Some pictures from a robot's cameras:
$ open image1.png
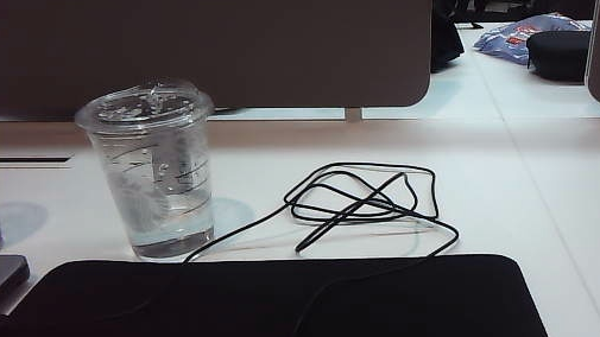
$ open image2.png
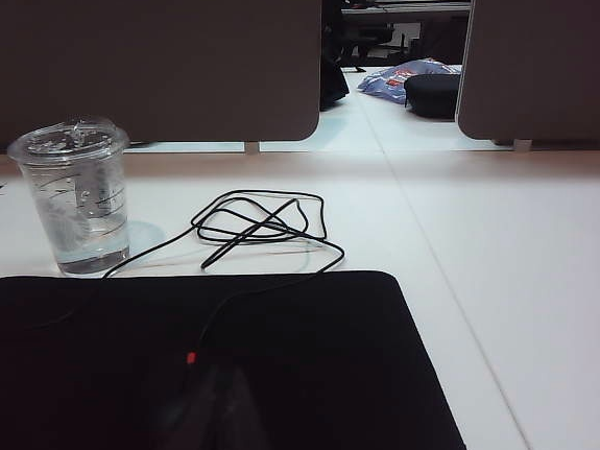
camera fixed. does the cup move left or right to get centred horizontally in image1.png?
Right
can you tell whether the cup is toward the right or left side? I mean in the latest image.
Left
